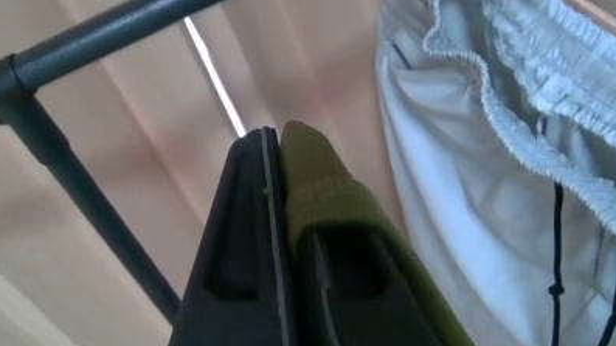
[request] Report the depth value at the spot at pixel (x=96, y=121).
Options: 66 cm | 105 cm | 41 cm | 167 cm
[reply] 66 cm
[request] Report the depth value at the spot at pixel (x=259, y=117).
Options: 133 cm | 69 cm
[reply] 69 cm
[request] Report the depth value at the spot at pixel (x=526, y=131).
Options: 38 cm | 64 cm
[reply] 38 cm
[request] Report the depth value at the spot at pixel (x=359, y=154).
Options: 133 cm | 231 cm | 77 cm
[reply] 77 cm
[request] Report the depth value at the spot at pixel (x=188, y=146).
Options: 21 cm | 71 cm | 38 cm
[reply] 71 cm
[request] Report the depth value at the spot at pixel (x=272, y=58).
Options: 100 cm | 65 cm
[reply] 65 cm
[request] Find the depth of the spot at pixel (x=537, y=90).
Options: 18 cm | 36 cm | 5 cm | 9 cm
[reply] 36 cm
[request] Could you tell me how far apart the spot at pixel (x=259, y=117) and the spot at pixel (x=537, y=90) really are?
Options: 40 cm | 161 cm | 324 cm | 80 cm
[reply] 40 cm
